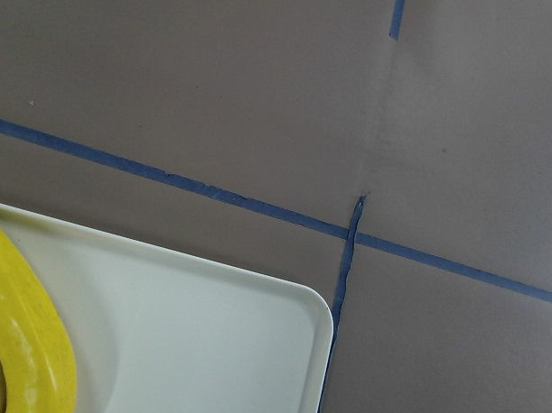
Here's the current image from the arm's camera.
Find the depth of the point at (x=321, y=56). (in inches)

15 in

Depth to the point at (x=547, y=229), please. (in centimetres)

44 cm

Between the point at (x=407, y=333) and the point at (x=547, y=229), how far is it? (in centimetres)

20 cm

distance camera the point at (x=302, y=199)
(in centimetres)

36 cm

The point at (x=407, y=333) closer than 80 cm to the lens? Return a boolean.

true

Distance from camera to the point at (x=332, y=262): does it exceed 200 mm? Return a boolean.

true

